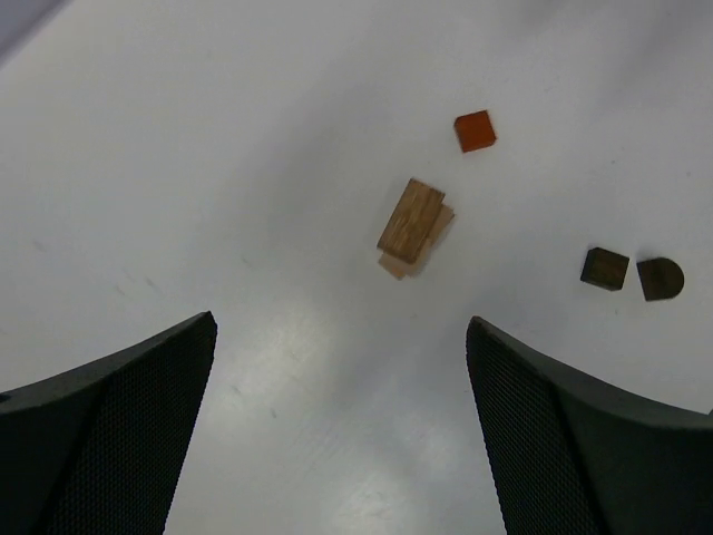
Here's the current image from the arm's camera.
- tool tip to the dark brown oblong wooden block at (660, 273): 33 centimetres
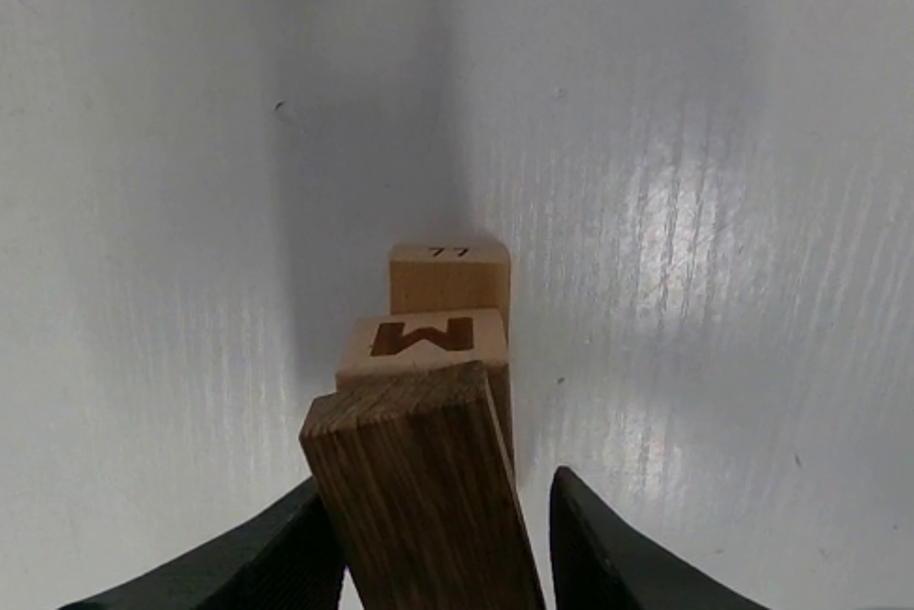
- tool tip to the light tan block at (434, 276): 4 centimetres
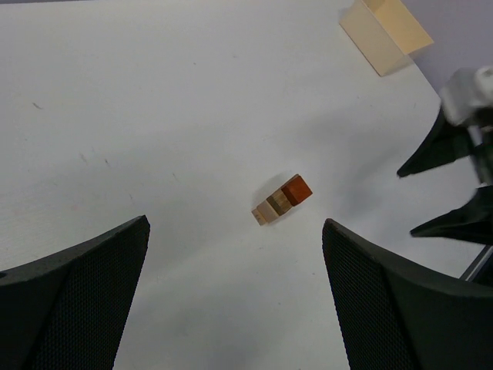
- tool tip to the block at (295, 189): 25 centimetres
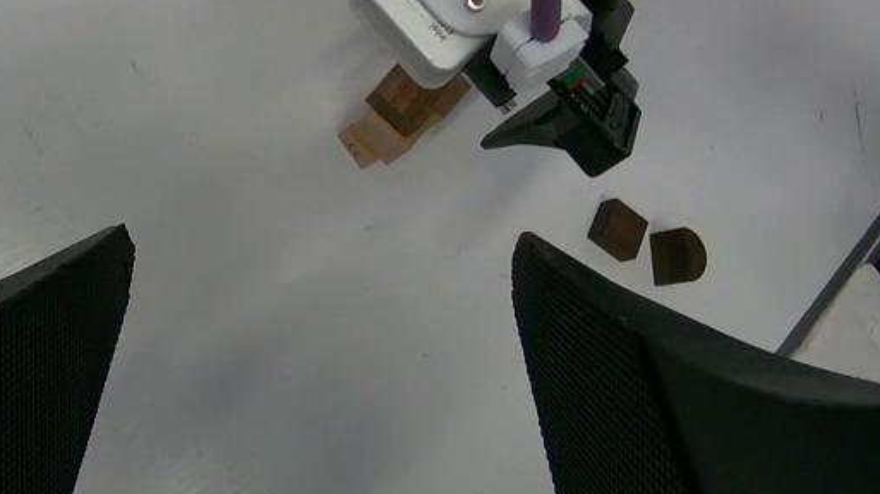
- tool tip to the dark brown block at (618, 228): 33 centimetres
